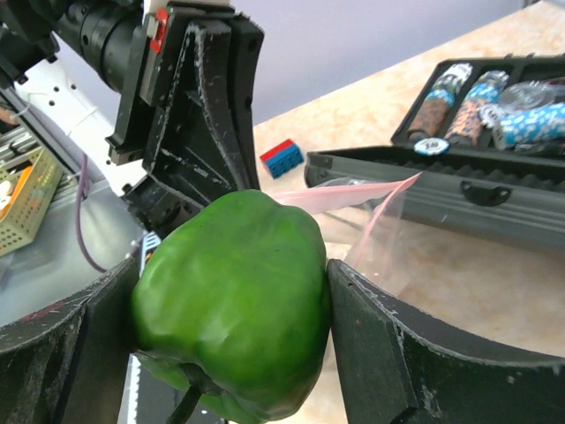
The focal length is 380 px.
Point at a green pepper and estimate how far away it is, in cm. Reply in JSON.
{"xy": [229, 299], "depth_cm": 11.6}
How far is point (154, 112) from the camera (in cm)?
23.2
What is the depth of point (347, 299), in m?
0.120
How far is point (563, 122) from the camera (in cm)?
42.9
